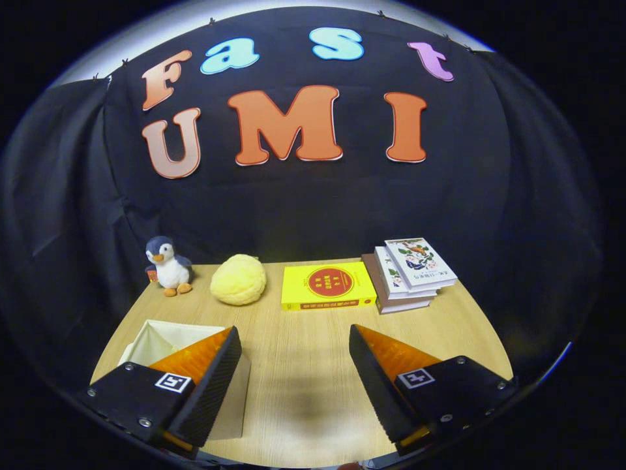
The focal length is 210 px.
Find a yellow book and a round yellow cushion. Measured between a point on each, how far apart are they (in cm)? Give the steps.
Yellow book: pixel (321, 286), depth ~ 62.3 cm
Round yellow cushion: pixel (237, 282), depth ~ 57.2 cm
Gap in the image plane ~ 24.1 cm
Depth gap = 62.3 - 57.2 = 5.1 cm
Straight-line distance = sqrt(gap in the image plane**2 + depth gap**2) = sqrt(24.1**2 + 5.1**2) = 24.6 cm
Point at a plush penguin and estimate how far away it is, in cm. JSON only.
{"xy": [171, 268], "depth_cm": 64.1}
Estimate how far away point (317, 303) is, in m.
0.57
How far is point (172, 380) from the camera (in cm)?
6.4
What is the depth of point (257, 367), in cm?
41.9
